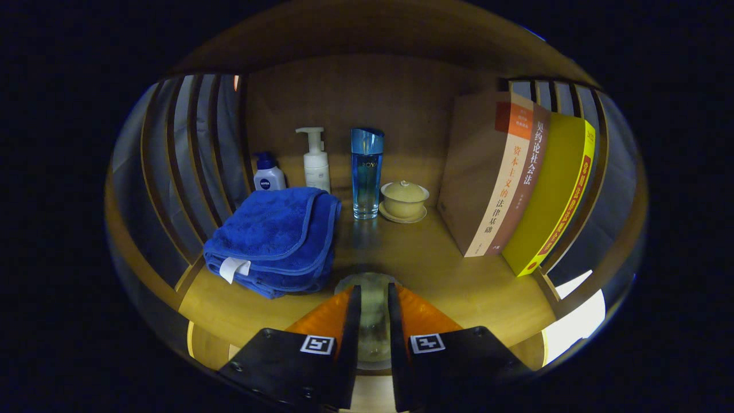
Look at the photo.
<question>If you stretched a string from the blue towel at column 276, row 234 straight to the saucer at column 419, row 217, how long would it be? In centimeters, please. Leave out the unit.</question>
<answer>24.5</answer>
<question>What's the camera depth reading for the saucer? In centimeters, please. Leave out the unit.</question>
<answer>34.1</answer>
<question>The blue bottle — how wide is it in reality? In centimeters, please. Leave out the unit.</question>
<answer>4.7</answer>
<question>Estimate the camera's range to the blue bottle. In centimeters, please. Leave out the unit.</question>
<answer>26.7</answer>
